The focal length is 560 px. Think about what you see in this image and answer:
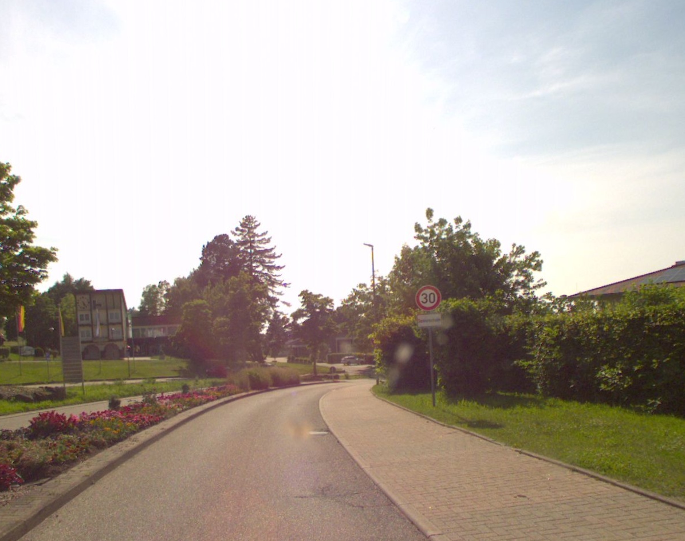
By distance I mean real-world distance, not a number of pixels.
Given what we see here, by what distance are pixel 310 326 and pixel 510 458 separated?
5227 centimetres

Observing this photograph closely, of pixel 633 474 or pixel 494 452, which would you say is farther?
pixel 494 452

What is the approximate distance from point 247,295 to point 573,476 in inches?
1666

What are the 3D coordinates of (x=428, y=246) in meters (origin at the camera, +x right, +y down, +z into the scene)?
(4.09, -1.06, 28.63)

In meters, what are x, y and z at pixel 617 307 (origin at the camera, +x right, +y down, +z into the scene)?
(6.15, 0.88, 13.30)

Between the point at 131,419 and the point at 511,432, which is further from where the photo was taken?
the point at 131,419

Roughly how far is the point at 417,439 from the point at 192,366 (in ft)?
217

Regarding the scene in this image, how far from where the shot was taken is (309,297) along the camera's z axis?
198 ft

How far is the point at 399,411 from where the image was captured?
14.3 meters

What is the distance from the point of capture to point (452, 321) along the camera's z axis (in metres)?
16.2

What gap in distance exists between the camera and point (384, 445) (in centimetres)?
933

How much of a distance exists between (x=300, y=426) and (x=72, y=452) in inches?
237

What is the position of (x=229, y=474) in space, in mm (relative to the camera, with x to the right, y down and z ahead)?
(-1548, 2717, 7137)

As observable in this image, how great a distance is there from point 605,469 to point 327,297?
54.1 meters

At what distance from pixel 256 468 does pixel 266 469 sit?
1.28ft

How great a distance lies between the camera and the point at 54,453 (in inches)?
264

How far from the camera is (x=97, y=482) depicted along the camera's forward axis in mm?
6525

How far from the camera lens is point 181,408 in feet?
51.3

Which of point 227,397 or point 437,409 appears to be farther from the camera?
point 227,397

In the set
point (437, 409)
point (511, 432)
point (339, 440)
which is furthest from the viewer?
point (437, 409)

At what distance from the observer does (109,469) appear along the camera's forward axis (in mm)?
7216

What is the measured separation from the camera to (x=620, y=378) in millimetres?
12652

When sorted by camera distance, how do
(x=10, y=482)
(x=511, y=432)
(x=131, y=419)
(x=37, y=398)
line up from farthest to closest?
(x=37, y=398) → (x=131, y=419) → (x=511, y=432) → (x=10, y=482)
